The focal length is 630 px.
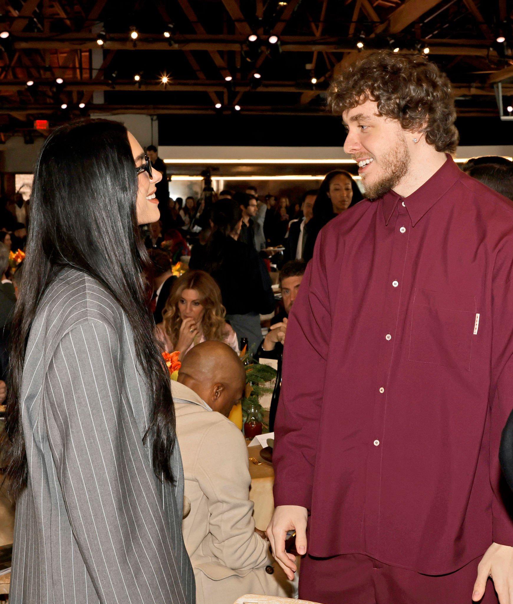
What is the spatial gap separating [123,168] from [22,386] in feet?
1.45

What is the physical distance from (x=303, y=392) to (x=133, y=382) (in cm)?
60

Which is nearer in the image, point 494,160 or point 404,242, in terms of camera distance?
point 404,242

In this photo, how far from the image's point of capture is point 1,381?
10.7ft

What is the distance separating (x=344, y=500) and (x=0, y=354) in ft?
8.41

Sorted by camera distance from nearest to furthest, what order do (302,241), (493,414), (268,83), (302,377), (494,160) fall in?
(493,414) < (302,377) < (494,160) < (302,241) < (268,83)

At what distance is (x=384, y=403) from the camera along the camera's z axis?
1.49 m

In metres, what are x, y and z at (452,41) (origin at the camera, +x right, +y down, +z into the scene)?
(2.98, -3.96, 9.65)

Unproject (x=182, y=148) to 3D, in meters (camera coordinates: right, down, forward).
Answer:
(-1.64, -3.40, 14.07)

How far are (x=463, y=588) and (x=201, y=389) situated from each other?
3.79 feet

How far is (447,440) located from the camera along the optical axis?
142cm

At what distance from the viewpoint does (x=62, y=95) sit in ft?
53.0

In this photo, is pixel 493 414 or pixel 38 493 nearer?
pixel 38 493

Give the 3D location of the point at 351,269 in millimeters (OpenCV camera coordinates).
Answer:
(240, -81, 1599)

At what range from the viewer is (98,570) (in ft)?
3.45

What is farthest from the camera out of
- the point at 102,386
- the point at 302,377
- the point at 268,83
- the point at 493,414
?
the point at 268,83

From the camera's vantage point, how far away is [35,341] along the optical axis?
3.67 ft

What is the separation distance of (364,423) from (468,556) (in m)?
0.37

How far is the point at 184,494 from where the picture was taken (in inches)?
74.3

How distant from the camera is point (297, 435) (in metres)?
1.65

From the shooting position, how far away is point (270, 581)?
7.02 ft

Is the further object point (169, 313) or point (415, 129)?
point (169, 313)

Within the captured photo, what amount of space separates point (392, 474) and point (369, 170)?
0.73 metres
